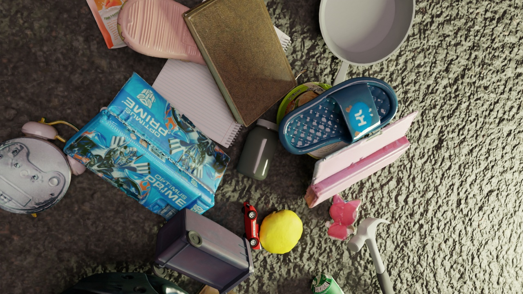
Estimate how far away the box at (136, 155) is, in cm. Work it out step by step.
Edge pixels: (99, 112), (208, 209)
True size: about 24.3 cm
Apparent size = sqrt((208 - 99)^2 + (209 - 112)^2) = 146 px
Focal length: about 370 px
Distance from the camera = focal length * true size / apparent size = 370 * 24.3 / 146 = 61.6 cm
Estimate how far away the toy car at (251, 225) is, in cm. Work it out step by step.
Edge pixels: (248, 202), (254, 249)
True size: about 9.2 cm
Apparent size = sqrt((254 - 248)^2 + (249 - 202)^2) = 47 px
Distance from the camera = focal length * true size / apparent size = 370 * 9.2 / 47 = 72.4 cm
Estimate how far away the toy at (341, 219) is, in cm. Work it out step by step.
Edge pixels: (351, 200), (340, 240)
True size: about 8.8 cm
Apparent size = sqrt((351 - 340)^2 + (240 - 200)^2) = 41 px
Distance from the camera = focal length * true size / apparent size = 370 * 8.8 / 41 = 79.4 cm
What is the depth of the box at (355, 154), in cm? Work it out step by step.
Edge pixels: (309, 207), (417, 111)
True size: about 28.1 cm
Apparent size = sqrt((417 - 309)^2 + (207 - 111)^2) = 144 px
Distance from the camera = focal length * true size / apparent size = 370 * 28.1 / 144 = 72.2 cm
